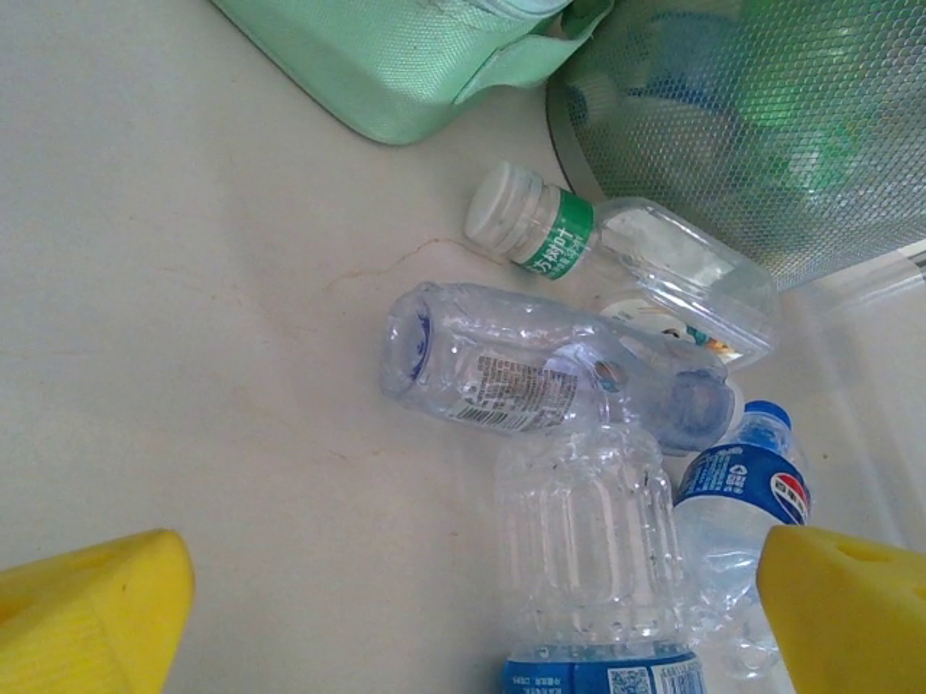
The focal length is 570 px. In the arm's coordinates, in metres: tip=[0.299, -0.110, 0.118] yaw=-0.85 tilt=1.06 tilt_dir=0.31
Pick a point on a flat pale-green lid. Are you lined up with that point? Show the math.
Flat pale-green lid: at (407, 58)
Spot straight below the gripper: (272, 595)
Gap right in the image ≈ 0.007 m
Gap up in the image ≈ 0.191 m
Image right, in the arm's axes = (cos(yaw), sin(yaw)) = (cos(-0.85), sin(-0.85)) = (0.660, -0.751)
Image up, in the arm's axes = (-sin(yaw), cos(yaw)) = (0.751, 0.660)
Move = gap right × image right + gap up × image up = 0.007 × (0.660, -0.751) + 0.191 × (0.751, 0.660) = (0.148, 0.121) m
Target = tip + move = (0.299, -0.110) + (0.148, 0.121) = (0.447, 0.011) m
Distance to move = √(0.148² + 0.121²) = 0.191 m
Lined up (within 0.02 m)? 0.191 ≥ 0.02, so no
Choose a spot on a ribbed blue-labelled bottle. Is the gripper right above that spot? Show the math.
Ribbed blue-labelled bottle: at (595, 551)
Spot straight below the gripper: (272, 595)
Gap right in the image ≈ 0.084 m
Gap up in the image ≈ 0.013 m
Image right, in the arm's axes = (cos(yaw), sin(yaw)) = (cos(-0.85), sin(-0.85)) = (0.660, -0.751)
Image up, in the arm's axes = (-sin(yaw), cos(yaw)) = (0.751, 0.660)
Move = gap right × image right + gap up × image up = 0.084 × (0.660, -0.751) + 0.013 × (0.751, 0.660) = (0.065, -0.055) m
Target = tip + move = (0.299, -0.110) + (0.065, -0.055) = (0.364, -0.165) m
Distance to move = √(0.065² + (-0.055)²) = 0.085 m
Lined up (within 0.02 m)? 0.085 ≥ 0.02, so no
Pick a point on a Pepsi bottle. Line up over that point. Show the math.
Pepsi bottle: at (740, 499)
Spot straight below the gripper: (272, 595)
Gap right in the image ≈ 0.172 m
Gap up in the image ≈ 0.039 m
Image right, in the arm's axes = (cos(yaw), sin(yaw)) = (cos(-0.85), sin(-0.85)) = (0.660, -0.751)
Image up, in the arm's axes = (-sin(yaw), cos(yaw)) = (0.751, 0.660)
Move = gap right × image right + gap up × image up = 0.172 × (0.660, -0.751) + 0.039 × (0.751, 0.660) = (0.143, -0.103) m
Target = tip + move = (0.299, -0.110) + (0.143, -0.103) = (0.442, -0.213) m
Distance to move = √(0.143² + (-0.103)²) = 0.176 m
Already lined up (within 0.02 m)? 0.176 ≥ 0.02, so no
